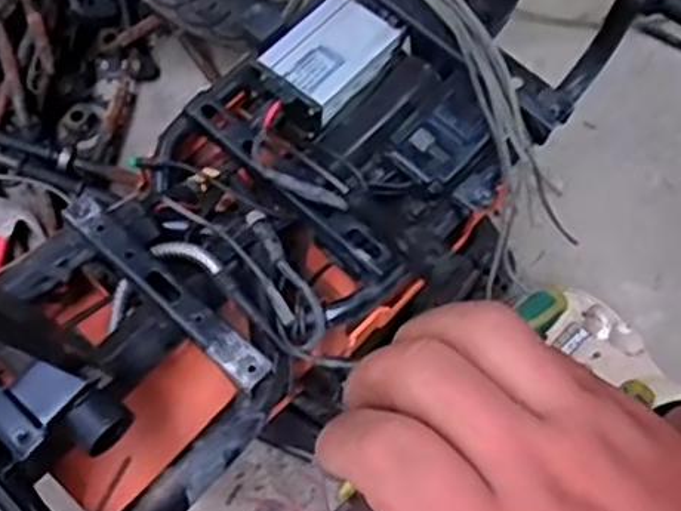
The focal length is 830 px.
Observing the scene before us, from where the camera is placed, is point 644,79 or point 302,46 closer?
point 302,46

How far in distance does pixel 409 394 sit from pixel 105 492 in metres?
0.455

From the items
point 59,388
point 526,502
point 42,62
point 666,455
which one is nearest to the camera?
point 526,502

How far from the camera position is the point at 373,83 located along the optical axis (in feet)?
2.249

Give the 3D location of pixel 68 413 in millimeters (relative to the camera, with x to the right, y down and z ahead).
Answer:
(-176, 103, 529)

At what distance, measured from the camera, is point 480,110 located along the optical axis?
0.648 m

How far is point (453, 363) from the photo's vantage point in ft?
0.731

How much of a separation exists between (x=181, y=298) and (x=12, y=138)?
0.451 m

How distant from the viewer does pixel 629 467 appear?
8.64 inches

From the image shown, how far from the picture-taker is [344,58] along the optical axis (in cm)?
66.8

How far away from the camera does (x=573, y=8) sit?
1083mm

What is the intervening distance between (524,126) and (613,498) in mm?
469

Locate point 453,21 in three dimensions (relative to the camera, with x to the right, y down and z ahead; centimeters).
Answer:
(8.6, -17.9, 65.9)

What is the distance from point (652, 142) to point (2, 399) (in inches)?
32.02

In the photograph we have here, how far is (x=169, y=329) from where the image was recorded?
23.27 inches

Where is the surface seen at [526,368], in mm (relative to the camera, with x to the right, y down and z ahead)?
(49, 30, 223)

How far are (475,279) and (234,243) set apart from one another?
0.729 ft

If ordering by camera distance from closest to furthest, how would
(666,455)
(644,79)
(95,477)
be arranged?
(666,455), (95,477), (644,79)

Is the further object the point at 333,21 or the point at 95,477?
the point at 333,21

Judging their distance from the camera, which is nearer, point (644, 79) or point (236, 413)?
point (236, 413)

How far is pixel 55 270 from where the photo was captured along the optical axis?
607 millimetres

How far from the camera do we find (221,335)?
56.4 centimetres

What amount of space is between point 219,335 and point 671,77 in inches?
29.24
